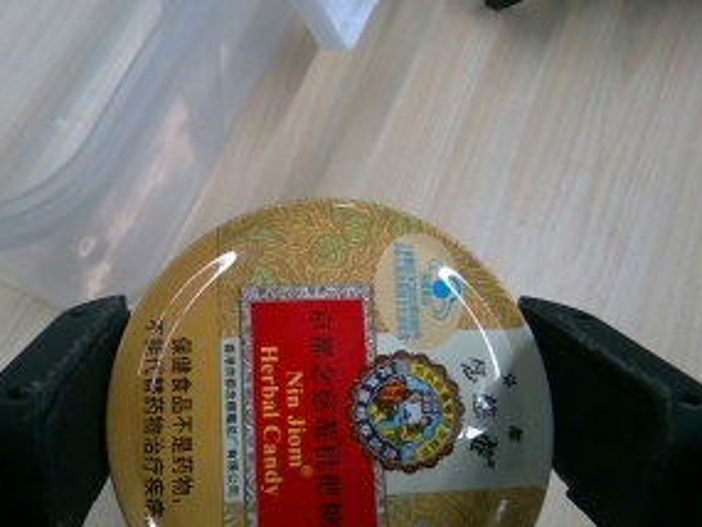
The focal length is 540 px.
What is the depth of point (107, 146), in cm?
13.1
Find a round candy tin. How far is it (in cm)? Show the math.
Pixel: (328, 414)
Edge pixels: (112, 395), (548, 395)
Size in the image = 548 - 112 = 436 px
Physical size ~ 6.2 cm
Distance from the camera = focal length * physical size / size in the image = 540 * 6.2 / 436 = 7.7 cm
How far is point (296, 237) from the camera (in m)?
0.079
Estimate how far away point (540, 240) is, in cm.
23.5
